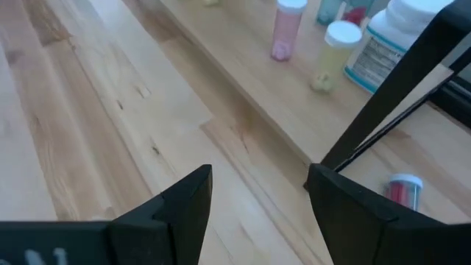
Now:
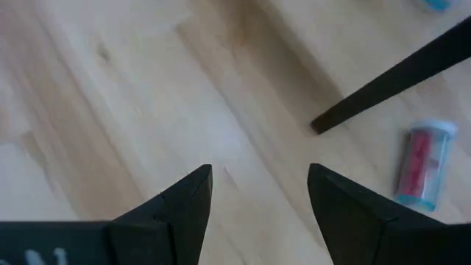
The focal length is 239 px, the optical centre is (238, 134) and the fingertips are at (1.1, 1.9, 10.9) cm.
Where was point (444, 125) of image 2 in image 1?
[414, 178]
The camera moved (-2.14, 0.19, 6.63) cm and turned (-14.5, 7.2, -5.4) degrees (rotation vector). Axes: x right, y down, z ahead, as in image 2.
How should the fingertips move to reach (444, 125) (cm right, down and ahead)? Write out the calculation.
In image 1: (414, 178)
Lens distortion: small
Corrected for the turn = (414, 178) rotated by (14.5, -7.2, 5.4) degrees = (367, 129)
Disparity in x = 367 - 444 = -77 px
Pixels from centre = 367 - 238 = 129 px
Depth = (focal length · move right - pixels from centre · move ahead) / disparity = (239 · (-2.14) - 129 · 6.63) / (-77) = (-511.46 - 855.27) / (-77) = -1366.73 / (-77) = 17.7 cm
Right of the camera ≈ 15.4 cm
Down from the camera ≈ -0.7 cm
Offset = (right, down, depth) - fingertips = (15.4, -0.7, 17.7) - (1.1, 1.9, 10.9) = (14.3, -2.6, 6.8) cm
Between the fingers? no
